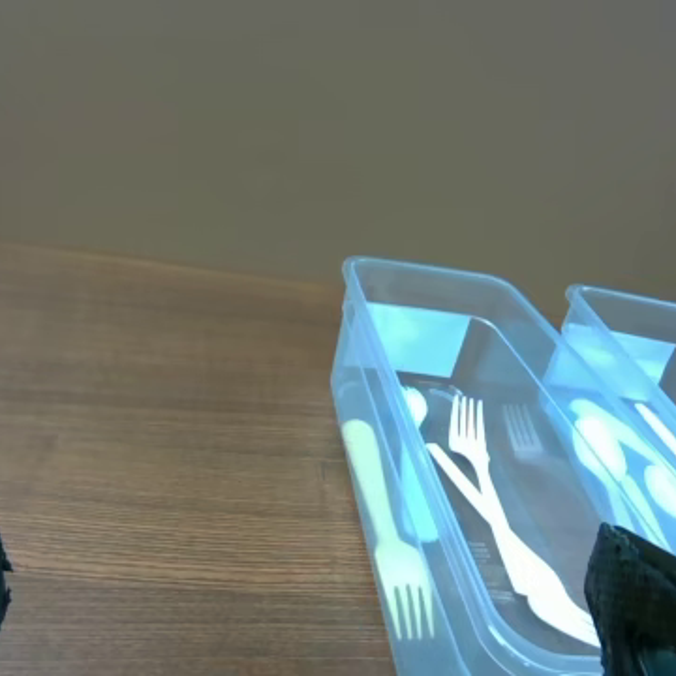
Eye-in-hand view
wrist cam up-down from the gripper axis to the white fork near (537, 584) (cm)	down by 20
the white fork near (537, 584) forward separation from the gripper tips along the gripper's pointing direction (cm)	17
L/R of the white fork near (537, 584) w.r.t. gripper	right
